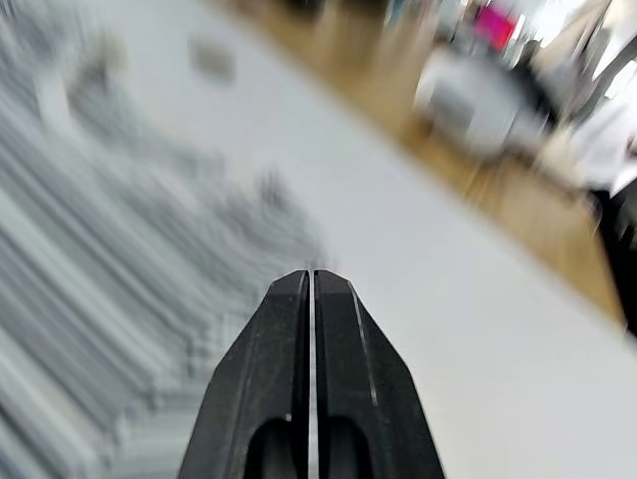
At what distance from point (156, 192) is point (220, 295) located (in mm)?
82

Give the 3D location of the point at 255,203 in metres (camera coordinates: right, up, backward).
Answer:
(-0.048, 0.027, -0.235)

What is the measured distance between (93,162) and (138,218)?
0.050 metres

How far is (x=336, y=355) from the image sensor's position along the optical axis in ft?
0.198

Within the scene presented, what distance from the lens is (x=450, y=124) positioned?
0.505 meters

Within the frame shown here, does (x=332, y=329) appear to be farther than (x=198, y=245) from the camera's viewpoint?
No

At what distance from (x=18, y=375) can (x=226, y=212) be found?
135 mm

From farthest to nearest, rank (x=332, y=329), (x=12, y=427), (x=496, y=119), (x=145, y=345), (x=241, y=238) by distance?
(x=496, y=119) > (x=241, y=238) > (x=145, y=345) > (x=12, y=427) > (x=332, y=329)

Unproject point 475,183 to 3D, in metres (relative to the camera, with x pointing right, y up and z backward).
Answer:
(0.234, 0.082, -0.470)

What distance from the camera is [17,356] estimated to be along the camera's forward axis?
12.3 centimetres

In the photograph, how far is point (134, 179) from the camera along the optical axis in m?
0.201

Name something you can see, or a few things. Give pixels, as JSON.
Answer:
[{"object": "striped T-shirt", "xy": [83, 242]}, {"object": "white table", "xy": [483, 335]}]

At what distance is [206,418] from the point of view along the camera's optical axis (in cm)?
5.5

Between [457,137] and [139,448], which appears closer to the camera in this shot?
[139,448]

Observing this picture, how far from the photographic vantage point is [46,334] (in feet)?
0.434

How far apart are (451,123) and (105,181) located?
1.582ft

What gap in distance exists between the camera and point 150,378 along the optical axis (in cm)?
13.8

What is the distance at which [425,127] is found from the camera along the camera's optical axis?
528mm
